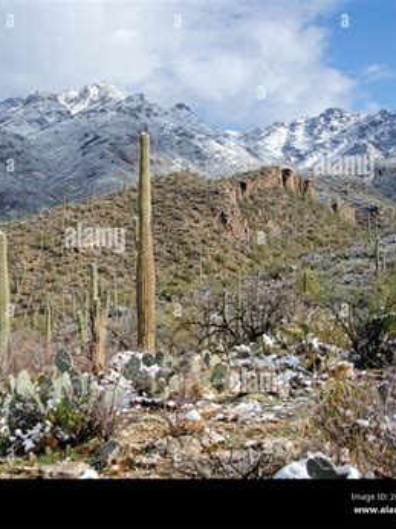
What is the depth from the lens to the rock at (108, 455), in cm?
352.9
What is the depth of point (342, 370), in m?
5.75
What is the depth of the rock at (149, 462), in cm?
354.1
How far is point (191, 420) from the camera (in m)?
4.34
